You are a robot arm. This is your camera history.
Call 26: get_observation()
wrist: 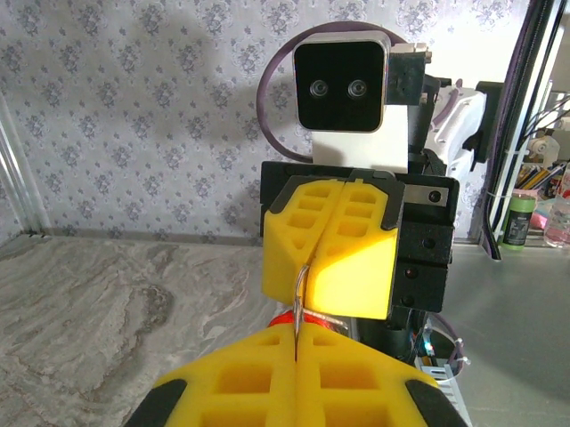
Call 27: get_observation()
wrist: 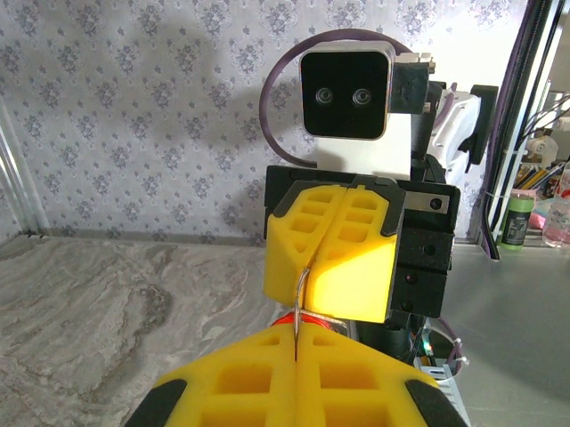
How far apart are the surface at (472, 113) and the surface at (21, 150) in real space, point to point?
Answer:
About 87.8 cm, straight-line.
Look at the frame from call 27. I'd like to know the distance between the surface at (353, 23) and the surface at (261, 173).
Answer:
Roughly 32.7 cm.
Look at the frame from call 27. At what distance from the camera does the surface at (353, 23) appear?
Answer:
It's roughly 59.7 cm from the lens.
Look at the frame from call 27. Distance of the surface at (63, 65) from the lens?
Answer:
66.8 cm from the camera.
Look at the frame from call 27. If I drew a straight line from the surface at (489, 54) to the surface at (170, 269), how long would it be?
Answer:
Around 69.1 cm.
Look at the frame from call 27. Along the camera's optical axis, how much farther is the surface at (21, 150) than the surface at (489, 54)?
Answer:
By about 15.8 cm.
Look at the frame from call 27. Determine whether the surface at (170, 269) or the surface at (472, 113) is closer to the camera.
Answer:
The closer one is the surface at (472, 113).
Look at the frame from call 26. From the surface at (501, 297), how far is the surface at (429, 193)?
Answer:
Approximately 52.7 cm.
